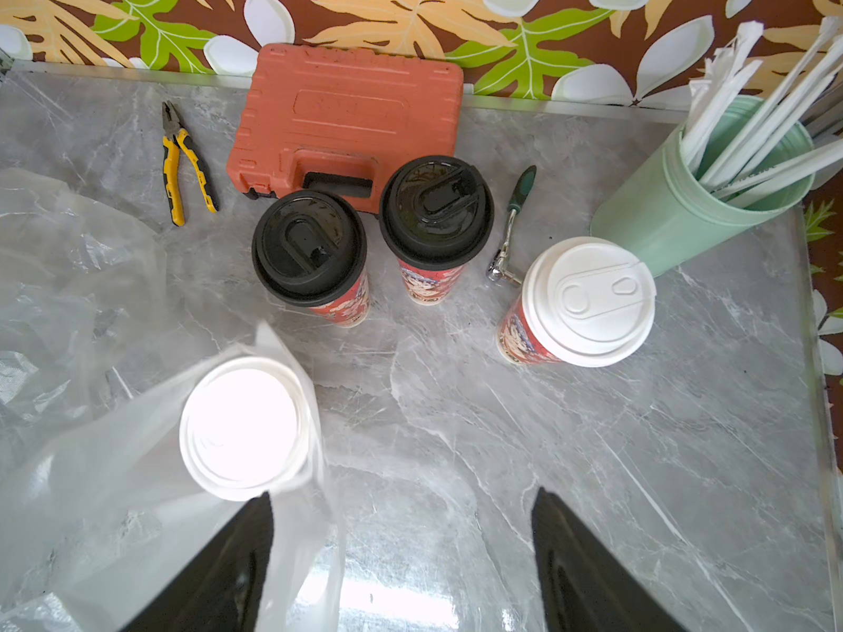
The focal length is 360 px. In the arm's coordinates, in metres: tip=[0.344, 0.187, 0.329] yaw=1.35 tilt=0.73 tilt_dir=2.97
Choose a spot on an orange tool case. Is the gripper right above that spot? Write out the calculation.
Orange tool case: pixel (350, 116)
Where the gripper would land: (408, 441)
Error right in the picture ≈ -0.070 m
Error up in the picture ≈ 0.352 m
Picture right, in the arm's axes = (cos(yaw), sin(yaw)) = (cos(1.35), sin(1.35)) = (0.219, 0.976)
Picture up, in the arm's axes = (-sin(yaw), cos(yaw)) = (-0.976, 0.219)
Move = error right * picture right + error up * picture up = -0.070 * (0.219, 0.976) + 0.352 * (-0.976, 0.219) = (-0.359, 0.009) m
New position = tip + move = (0.344, 0.187) + (-0.359, 0.009) = (-0.015, 0.196) m
Distance to move = sqrt((-0.359)^2 + 0.009^2) = 0.359 m
Lined up (within 0.02 m)? 0.359 >= 0.02, so no
